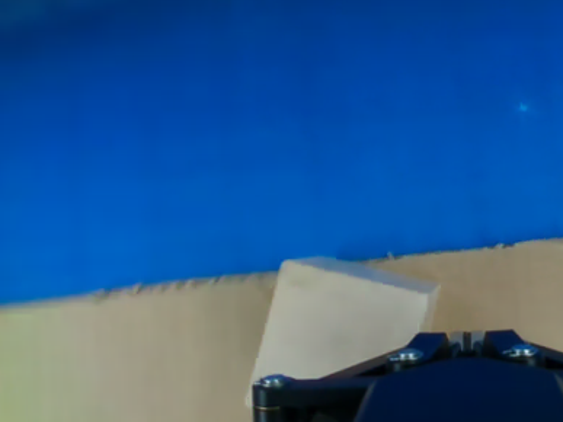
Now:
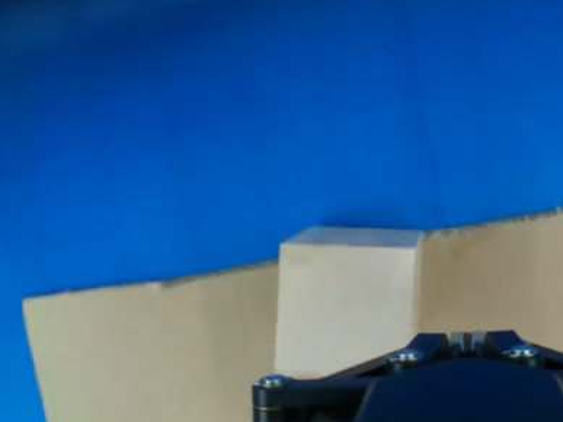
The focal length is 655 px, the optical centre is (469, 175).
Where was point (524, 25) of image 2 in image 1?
[360, 58]
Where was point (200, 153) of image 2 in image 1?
[14, 177]
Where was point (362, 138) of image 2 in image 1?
[182, 169]
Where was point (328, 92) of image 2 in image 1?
[150, 119]
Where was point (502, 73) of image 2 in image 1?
[335, 106]
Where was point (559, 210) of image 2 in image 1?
[390, 257]
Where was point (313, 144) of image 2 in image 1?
[130, 173]
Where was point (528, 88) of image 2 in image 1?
[362, 123]
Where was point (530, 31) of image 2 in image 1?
[366, 64]
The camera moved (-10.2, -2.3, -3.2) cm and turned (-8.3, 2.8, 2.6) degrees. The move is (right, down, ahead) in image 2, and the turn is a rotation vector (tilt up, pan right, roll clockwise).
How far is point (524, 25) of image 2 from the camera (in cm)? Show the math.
Match in image 1: (360, 58)
Lens distortion: small
Corrected for the turn = (360, 58) rotated by (8.3, -2.8, -2.6) degrees = (314, -39)
Parallax in x = 314 - 524 = -210 px
Pixels from centre = 314 - 469 = -155 px
Depth = (focal length × move right - pixels from centre × move ahead) / parallax = (655 × (-10.2) - (-155) × (-3.2)) / (-210) = (-6681 - 496) / (-210) = -7177 / (-210) = 34.2 cm
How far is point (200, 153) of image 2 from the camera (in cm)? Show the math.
Match in image 1: (14, 177)
Lens distortion: small
Corrected for the turn = (14, 177) rotated by (8.3, -2.8, -2.6) degrees = (-41, 102)
Parallax in x = -41 - 200 = -241 px
Pixels from centre = -41 - 469 = -510 px
Depth = (focal length × move right - pixels from centre × move ahead) / parallax = (655 × (-10.2) - (-510) × (-3.2)) / (-241) = (-6681 - 1632) / (-241) = -8313 / (-241) = 34.5 cm
